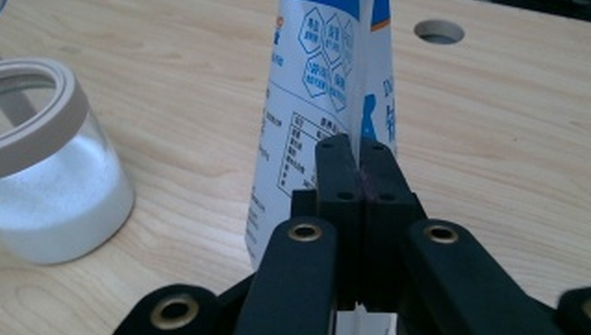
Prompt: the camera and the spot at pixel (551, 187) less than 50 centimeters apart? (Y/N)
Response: Y.

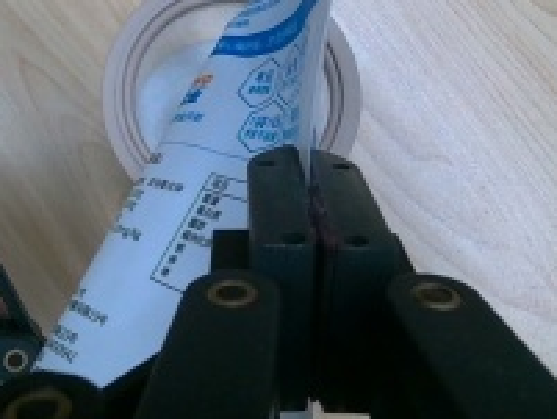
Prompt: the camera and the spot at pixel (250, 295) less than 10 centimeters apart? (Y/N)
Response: Y.

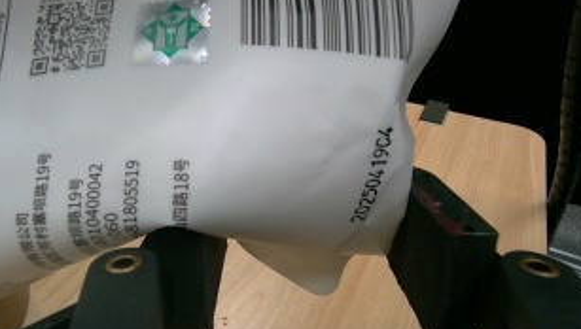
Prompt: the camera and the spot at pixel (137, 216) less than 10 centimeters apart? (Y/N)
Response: Y.

